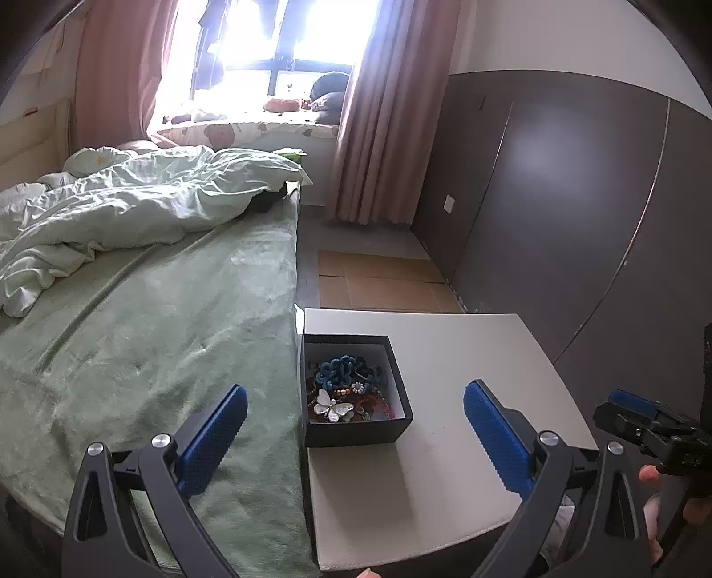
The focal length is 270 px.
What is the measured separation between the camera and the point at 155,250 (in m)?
0.49

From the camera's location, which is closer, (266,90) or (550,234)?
(550,234)

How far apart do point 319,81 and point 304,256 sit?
1.31 metres

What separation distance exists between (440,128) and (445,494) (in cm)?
182.2

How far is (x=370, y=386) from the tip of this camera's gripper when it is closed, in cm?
18.1

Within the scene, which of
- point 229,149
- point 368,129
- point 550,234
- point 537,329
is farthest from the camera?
point 368,129

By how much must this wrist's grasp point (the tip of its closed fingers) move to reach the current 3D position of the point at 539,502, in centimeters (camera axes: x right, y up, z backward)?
(4.3, -1.1, 9.1)

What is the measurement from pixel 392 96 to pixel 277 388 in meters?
1.60

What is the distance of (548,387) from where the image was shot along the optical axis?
373mm

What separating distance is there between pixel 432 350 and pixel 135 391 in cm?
43.0

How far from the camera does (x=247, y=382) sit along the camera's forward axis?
311mm

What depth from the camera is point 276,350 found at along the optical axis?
0.36m

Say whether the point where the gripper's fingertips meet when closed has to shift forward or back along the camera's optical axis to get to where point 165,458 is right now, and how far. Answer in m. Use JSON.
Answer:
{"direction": "back", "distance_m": 0.076}

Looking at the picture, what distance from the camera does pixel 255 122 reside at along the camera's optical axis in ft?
4.35

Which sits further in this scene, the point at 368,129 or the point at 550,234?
the point at 368,129

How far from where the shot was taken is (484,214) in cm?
111.0

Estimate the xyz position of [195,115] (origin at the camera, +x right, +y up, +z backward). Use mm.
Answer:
(-1184, 1393, -1393)

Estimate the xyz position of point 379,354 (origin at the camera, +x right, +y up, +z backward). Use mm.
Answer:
(29, -63, -337)

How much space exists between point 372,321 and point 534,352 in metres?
0.32

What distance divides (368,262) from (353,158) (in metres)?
0.65

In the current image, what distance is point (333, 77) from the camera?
137.9 centimetres

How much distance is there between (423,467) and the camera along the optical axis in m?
0.26

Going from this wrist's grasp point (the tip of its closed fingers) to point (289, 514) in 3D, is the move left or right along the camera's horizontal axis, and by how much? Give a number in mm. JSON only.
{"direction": "left", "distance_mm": 64}

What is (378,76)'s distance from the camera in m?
1.13

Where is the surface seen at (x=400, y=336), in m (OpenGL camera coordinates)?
(0.070, -0.050, -0.424)

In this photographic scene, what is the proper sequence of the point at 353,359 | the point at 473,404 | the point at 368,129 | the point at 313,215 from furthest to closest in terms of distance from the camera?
the point at 313,215
the point at 368,129
the point at 353,359
the point at 473,404

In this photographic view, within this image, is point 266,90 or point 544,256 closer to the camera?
point 544,256
